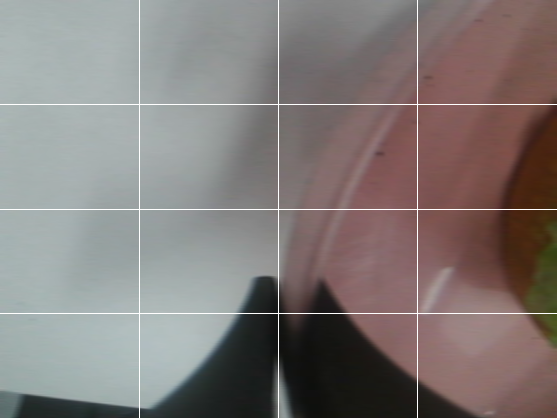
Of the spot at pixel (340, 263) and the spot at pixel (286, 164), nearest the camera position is the spot at pixel (340, 263).
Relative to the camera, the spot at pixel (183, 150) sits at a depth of 17.0 cm.
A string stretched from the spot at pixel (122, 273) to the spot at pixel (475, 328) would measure 13.6 cm.
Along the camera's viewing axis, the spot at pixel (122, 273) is 17.8 cm out.
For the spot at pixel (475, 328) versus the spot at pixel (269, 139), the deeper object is the spot at pixel (269, 139).
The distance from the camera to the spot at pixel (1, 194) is 15.5 cm.
